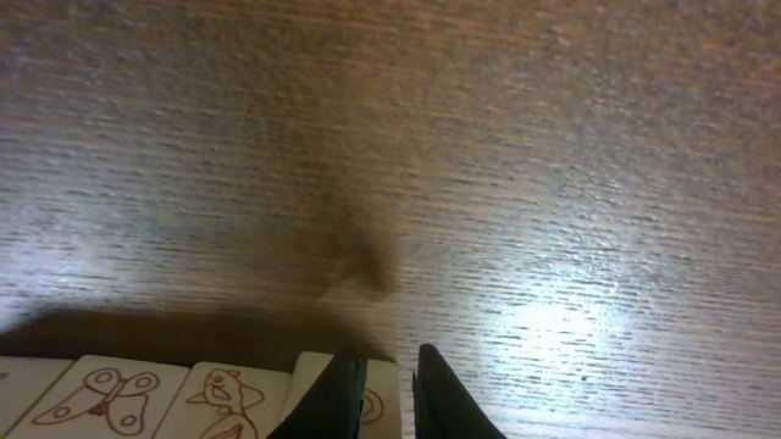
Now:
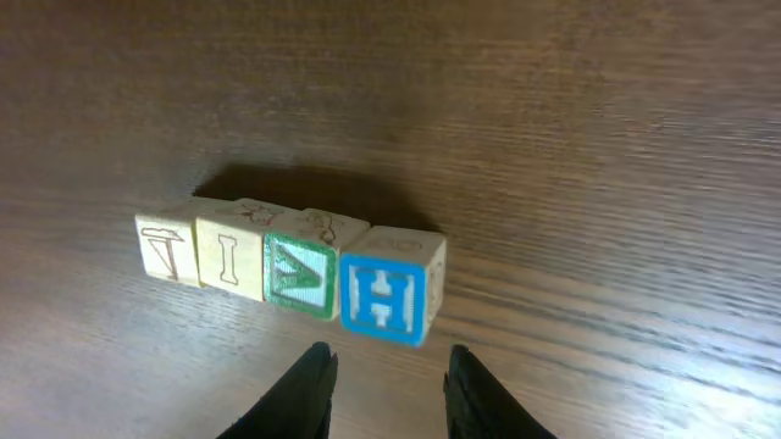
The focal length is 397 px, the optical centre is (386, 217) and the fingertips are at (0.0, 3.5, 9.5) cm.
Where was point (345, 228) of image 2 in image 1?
[267, 408]
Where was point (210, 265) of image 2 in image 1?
out of view
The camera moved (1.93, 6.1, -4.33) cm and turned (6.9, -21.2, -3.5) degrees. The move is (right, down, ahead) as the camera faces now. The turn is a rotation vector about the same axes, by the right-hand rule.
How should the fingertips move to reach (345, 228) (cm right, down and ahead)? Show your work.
Match in image 1: (267, 408)
Lens distortion: small
Without the rotation = (267, 408) rotated by (-6.9, 21.2, 3.5) degrees = (402, 457)
Disparity in y = 457 - 228 = 229 px
Pixels from centre = 457 - 217 = 240 px
Depth = (focal length * move down - pixels from centre * move ahead) / disparity = (397 * 6.1 - 240 * (-4.33)) / 229 = (2421.7 - (-1039.2)) / 229 = 3460.9 / 229 = 15.1 cm
Right of the camera = (x - centre x) * depth / focal length = (345 - 386) * 15.1 / 397 = -1.6 cm
Down from the camera = (y - centre y) * depth / focal length = (228 - 217) * 15.1 / 397 = 0.4 cm
Offset = (right, down, depth) - fingertips = (-1.6, 0.4, 15.1) - (0.0, 3.5, 9.5) = (-1.6, -3.1, 5.6) cm
Between the fingers? no
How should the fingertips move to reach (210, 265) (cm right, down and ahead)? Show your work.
Match in image 1: out of view, so can't triangulate
Depth ≈ 15.6 cm
Right of the camera = (x - centre x) * depth / focal length = (210 - 386) * 15.6 / 397 = -6.9 cm
Down from the camera = (y - centre y) * depth / focal length = (265 - 217) * 15.6 / 397 = 1.9 cm
Offset = (right, down, depth) - fingertips = (-6.9, 1.9, 15.6) - (0.0, 3.5, 9.5) = (-6.9, -1.6, 6.1) cm
Between the fingers? no
